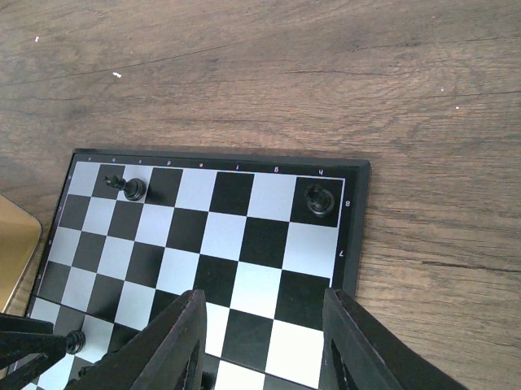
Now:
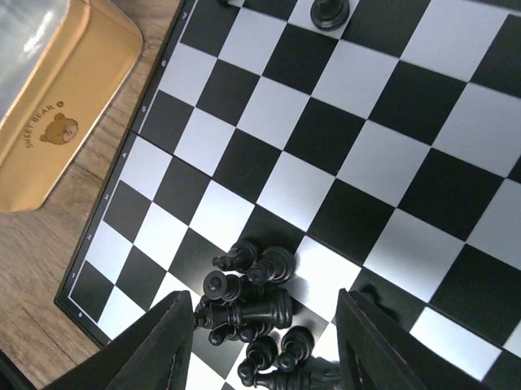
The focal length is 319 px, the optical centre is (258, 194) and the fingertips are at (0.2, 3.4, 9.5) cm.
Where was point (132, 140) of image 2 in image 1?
[33, 302]
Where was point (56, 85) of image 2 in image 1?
out of view
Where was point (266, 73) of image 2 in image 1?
[109, 233]
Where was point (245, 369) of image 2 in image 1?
out of view
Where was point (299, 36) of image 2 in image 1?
[123, 206]
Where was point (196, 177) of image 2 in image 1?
[76, 316]
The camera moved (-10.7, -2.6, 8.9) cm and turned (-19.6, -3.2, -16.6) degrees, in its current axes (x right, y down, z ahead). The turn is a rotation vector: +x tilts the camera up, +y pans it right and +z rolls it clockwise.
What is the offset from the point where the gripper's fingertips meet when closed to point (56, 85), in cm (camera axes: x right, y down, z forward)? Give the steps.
Match in image 1: out of view, so can't triangulate
Estimated depth ≈ 20.0 cm
Right of the camera ≈ -12.9 cm
Down from the camera ≈ -7.0 cm
Offset = (right, down, depth) − fingertips = (-12.9, -7.0, 20.0) − (0.2, 3.4, 9.5) = (-13.1, -10.4, 10.5) cm
Between the fingers? no
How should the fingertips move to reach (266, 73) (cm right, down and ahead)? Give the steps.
Match in image 1: (109, 233)
Lens distortion: small
Without the rotation = (109, 233) rotated by (19.6, 3.2, 16.6) degrees = (136, 81)
Disparity in x = 136 − 266 = -130 px
Pixels from centre = 136 − 258 = -122 px
Depth = (focal length × move right − pixels from centre × move ahead) / disparity = (319 × (-10.7) − (-122) × 8.9) / (-130) = (-3413.3 − (-1085.8)) / (-130) = -2327.5 / (-130) = 17.9 cm
Right of the camera = (x − centre x) × depth / focal length = (266 − 258) × 17.9 / 319 = 0.4 cm
Down from the camera = (y − centre y) × depth / focal length = (73 − 194) × 17.9 / 319 = -6.8 cm
Offset = (right, down, depth) − fingertips = (0.4, -6.8, 17.9) − (0.2, 3.4, 9.5) = (0.2, -10.2, 8.4) cm
Between the fingers? no
